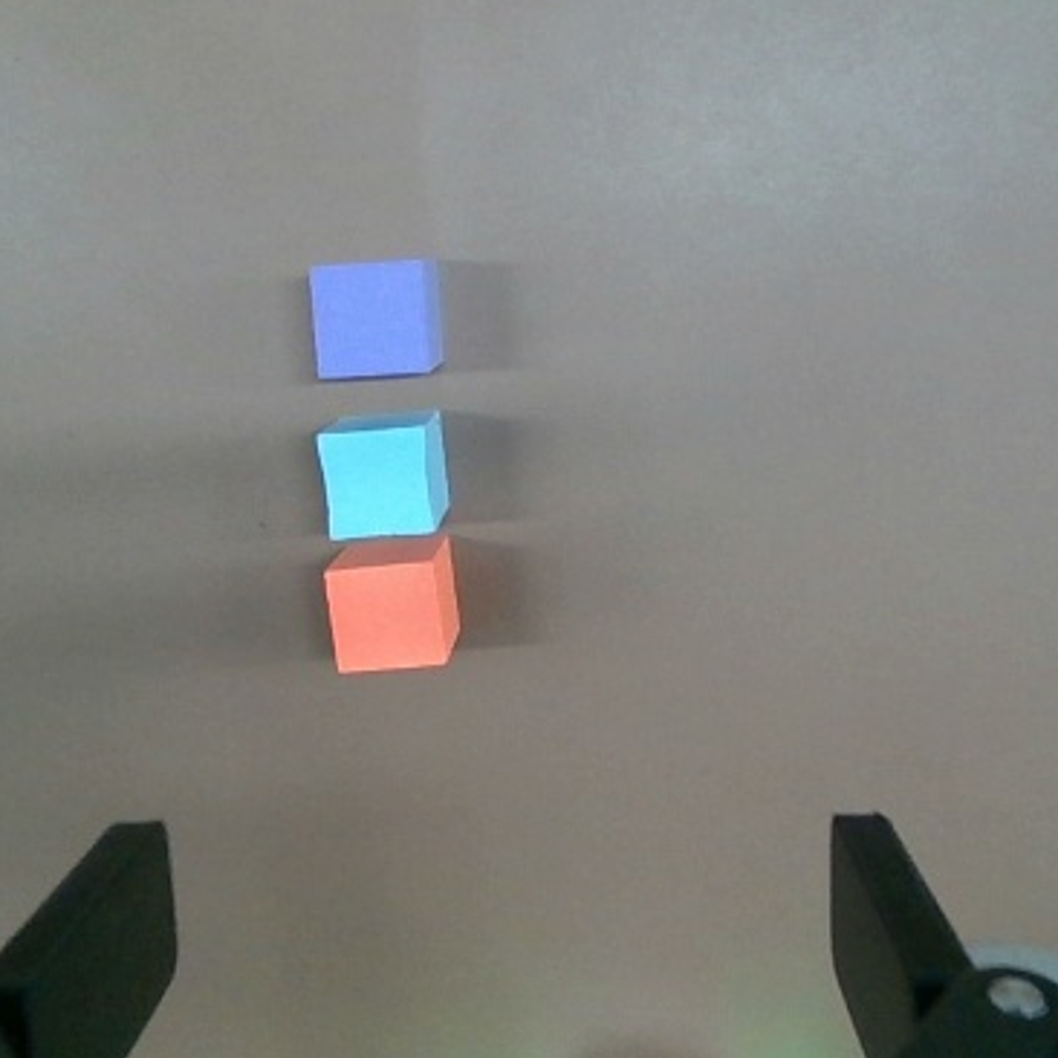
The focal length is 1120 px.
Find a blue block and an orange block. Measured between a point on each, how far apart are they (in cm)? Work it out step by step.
Blue block: at (374, 307), depth: about 59.9 cm
Orange block: at (391, 599), depth: about 62.5 cm
Gap in the image plane: about 16.0 cm
Depth gap = 62.5 - 59.9 = 2.6 cm
Total distance = sqrt(gap in the image plane^2 + depth gap^2) = sqrt(16.0^2 + 2.6^2) = 16.2 cm
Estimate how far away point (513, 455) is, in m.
0.674
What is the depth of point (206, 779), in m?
0.718
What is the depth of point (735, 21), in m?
0.626
